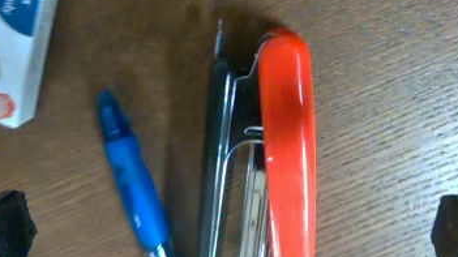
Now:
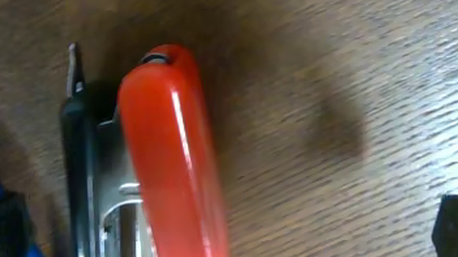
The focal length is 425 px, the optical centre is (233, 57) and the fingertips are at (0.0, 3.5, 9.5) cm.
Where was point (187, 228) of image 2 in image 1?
[295, 165]
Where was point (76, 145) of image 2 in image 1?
[219, 93]
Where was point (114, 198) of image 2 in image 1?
[240, 137]
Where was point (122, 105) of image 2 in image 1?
[259, 62]
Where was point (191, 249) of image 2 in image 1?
[295, 184]
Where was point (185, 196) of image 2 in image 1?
[297, 138]
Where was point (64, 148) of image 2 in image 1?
[208, 95]
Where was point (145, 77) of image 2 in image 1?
[279, 42]
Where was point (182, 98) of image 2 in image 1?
[302, 60]
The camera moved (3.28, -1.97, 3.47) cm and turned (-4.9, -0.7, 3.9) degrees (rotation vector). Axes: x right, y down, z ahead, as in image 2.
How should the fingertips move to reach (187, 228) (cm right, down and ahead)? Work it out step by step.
Same point in image 1: (295, 165)
Lens distortion: small
With the camera's turn undone = (295, 165) rotated by (4.9, 0.7, -3.9) degrees = (305, 123)
Disparity in x = 305 - 187 = 118 px
Pixels from centre = 305 - 233 = 72 px
Depth = (focal length × move right - pixels from centre × move ahead) / disparity = (425 × 3.28 - 72 × 3.47) / 118 = (1394 - 249.84) / 118 = 1144.16 / 118 = 9.7 cm
Right of the camera = (x - centre x) × depth / focal length = (187 - 233) × 9.7 / 425 = -1.0 cm
Down from the camera = (y - centre y) × depth / focal length = (228 - 57) × 9.7 / 425 = 3.9 cm
From the fingertips = (right, down, depth) - fingertips = (-1.0, 3.9, 9.7) - (0.0, 3.5, 9.5) = (-1.0, 0.4, 0.2) cm
Would the fingertips close on that exact spot? yes
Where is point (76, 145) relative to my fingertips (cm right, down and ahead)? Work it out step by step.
Same point in image 1: (219, 93)
Lens distortion: small
With the camera's turn undone = (219, 93) rotated by (4.9, 0.7, -3.9) degrees = (225, 57)
Disparity in x = 225 - 76 = 149 px
Pixels from centre = 225 - 233 = -8 px
Depth = (focal length × move right - pixels from centre × move ahead) / disparity = (425 × 3.28 - (-8) × 3.47) / 149 = (1394 - (-27.76)) / 149 = 1421.76 / 149 = 9.5 cm
Right of the camera = (x - centre x) × depth / focal length = (76 - 233) × 9.5 / 425 = -3.5 cm
Down from the camera = (y - centre y) × depth / focal length = (145 - 57) × 9.5 / 425 = 2.0 cm
From the fingertips = (right, down, depth) - fingertips = (-3.5, 2.0, 9.5) - (0.0, 3.5, 9.5) = (-3.5, -1.5, 0.0) cm
Would the fingertips close on that exact spot? maybe
